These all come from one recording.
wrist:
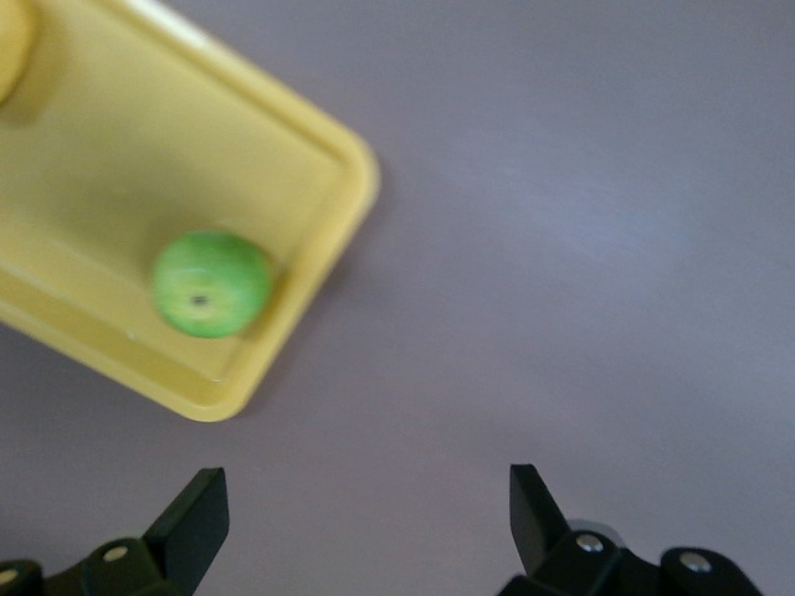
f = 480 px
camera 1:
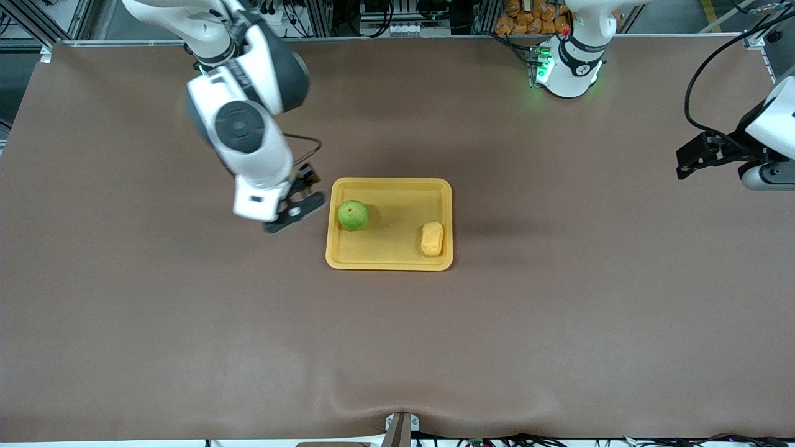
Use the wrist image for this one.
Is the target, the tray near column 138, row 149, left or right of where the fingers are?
Left
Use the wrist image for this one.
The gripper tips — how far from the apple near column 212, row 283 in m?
0.202 meters
